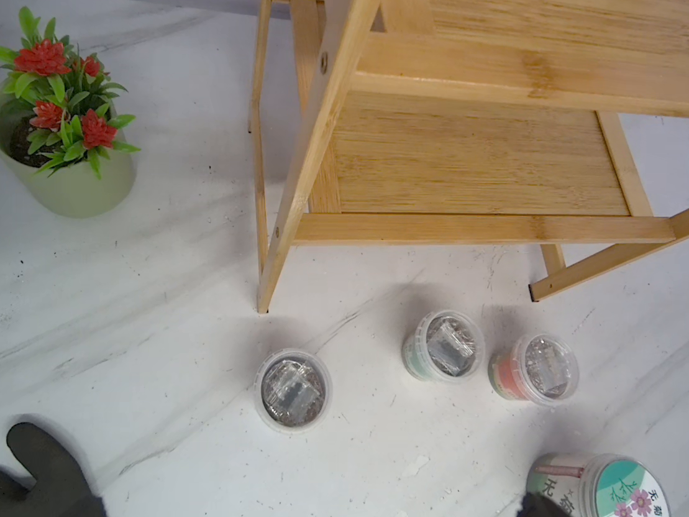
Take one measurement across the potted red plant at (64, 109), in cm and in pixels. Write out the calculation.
Actual size ~ 12.1 cm
Opposite edges: (5, 162), (106, 73)
Size in the image = sqrt((106 - 5)**2 + (162 - 73)**2) = 135 px
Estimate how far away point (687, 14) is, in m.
0.213
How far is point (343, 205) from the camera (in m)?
0.303
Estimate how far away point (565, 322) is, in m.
0.522
